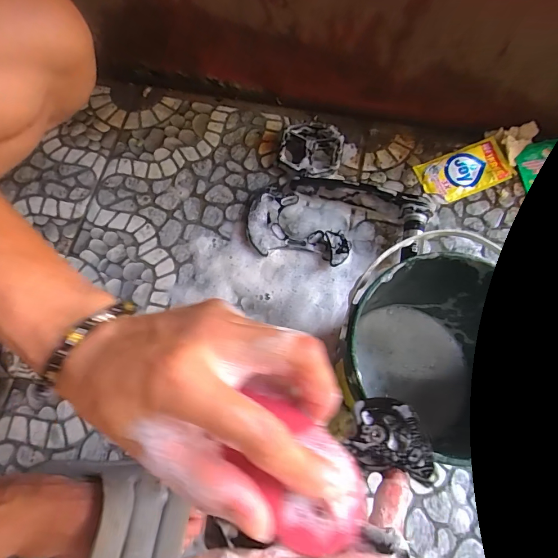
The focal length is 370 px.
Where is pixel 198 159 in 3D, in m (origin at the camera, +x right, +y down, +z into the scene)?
(-0.132, -0.195, 0.605)

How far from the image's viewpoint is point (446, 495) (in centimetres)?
44.0

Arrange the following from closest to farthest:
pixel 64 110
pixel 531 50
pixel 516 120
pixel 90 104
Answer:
pixel 64 110 < pixel 531 50 < pixel 516 120 < pixel 90 104

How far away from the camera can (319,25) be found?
1.652 ft

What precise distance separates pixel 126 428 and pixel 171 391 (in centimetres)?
3.5

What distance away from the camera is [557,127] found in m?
0.572

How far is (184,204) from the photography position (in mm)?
583

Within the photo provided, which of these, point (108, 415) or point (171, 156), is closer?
point (108, 415)

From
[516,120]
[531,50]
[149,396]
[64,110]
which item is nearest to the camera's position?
[149,396]

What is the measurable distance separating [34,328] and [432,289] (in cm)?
37.7

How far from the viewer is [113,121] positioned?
63.1cm

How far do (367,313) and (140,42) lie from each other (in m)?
0.548

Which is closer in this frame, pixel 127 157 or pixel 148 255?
pixel 148 255

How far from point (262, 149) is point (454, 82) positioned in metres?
0.300

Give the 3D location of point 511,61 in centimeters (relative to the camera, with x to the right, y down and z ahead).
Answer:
(31.0, -29.0, 49.4)

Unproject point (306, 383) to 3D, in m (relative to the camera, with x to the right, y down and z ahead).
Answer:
(0.014, 0.054, 0.192)

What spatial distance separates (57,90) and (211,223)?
0.254 metres

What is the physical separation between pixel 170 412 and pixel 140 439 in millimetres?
28

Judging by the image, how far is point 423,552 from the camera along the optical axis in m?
0.425

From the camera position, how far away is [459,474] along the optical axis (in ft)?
1.471

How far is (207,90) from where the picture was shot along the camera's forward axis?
65.4 cm

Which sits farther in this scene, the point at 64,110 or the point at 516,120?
the point at 516,120

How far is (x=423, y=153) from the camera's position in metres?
0.600
